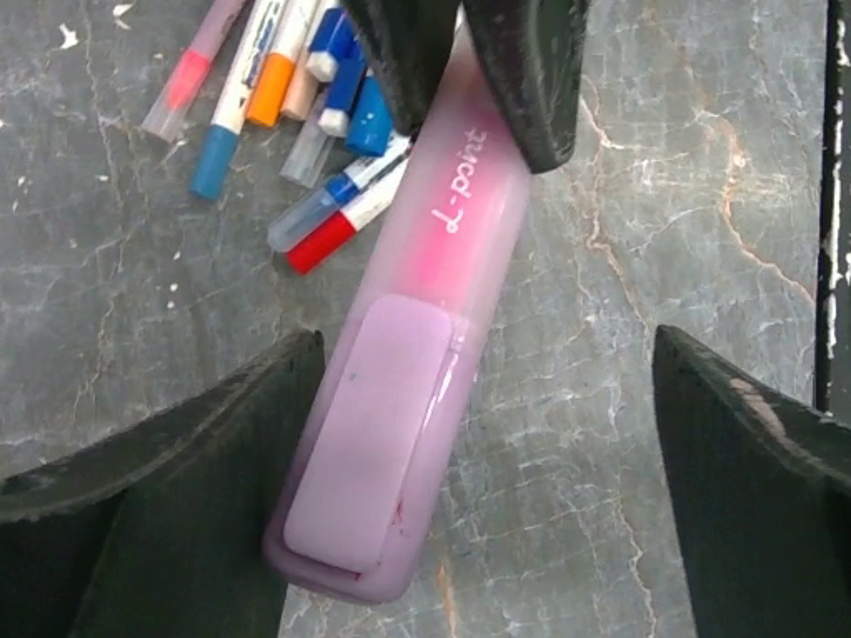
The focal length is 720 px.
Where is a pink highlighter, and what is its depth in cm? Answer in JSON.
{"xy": [350, 523], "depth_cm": 10.0}
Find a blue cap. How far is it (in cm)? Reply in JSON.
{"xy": [222, 140], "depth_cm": 30.4}
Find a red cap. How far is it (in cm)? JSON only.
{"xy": [335, 232], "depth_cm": 30.5}
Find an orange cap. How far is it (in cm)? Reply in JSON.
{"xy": [275, 74], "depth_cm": 30.8}
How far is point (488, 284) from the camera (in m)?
0.121
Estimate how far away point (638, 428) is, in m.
0.323
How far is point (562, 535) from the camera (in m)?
0.313
